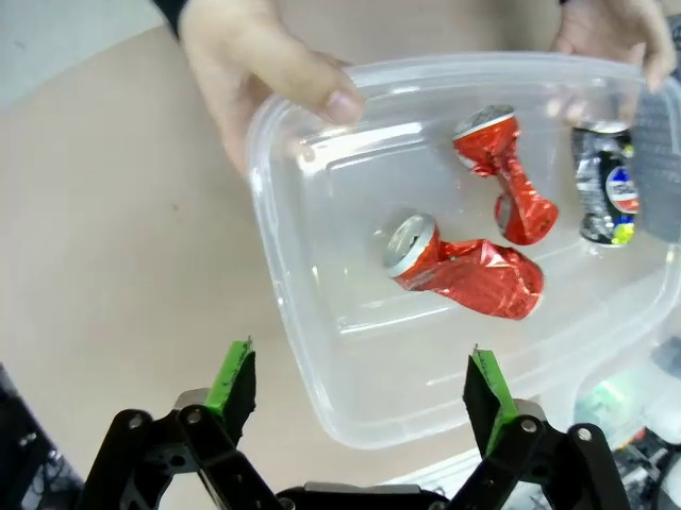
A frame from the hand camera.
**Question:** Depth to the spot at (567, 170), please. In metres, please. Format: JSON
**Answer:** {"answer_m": 0.372}

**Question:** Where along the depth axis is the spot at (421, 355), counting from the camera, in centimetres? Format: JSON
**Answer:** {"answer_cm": 39.2}

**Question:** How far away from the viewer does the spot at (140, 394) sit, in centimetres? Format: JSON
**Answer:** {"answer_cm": 38.4}

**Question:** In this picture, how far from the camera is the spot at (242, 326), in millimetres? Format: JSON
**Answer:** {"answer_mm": 377}

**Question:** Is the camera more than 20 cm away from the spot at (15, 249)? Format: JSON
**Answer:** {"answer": true}

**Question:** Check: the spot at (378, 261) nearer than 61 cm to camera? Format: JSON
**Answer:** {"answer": true}

